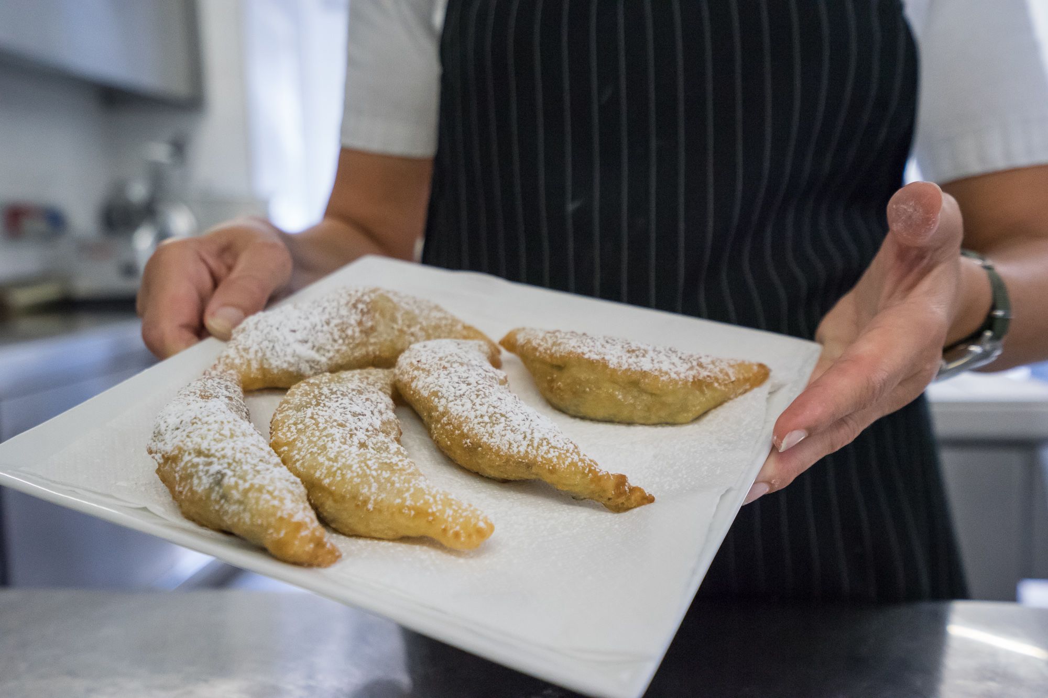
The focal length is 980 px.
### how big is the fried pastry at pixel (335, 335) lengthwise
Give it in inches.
I'd guess 4.9 in.

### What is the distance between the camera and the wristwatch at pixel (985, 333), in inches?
Around 19.5 in.

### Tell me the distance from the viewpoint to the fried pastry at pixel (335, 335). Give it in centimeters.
Approximately 46.3 cm.

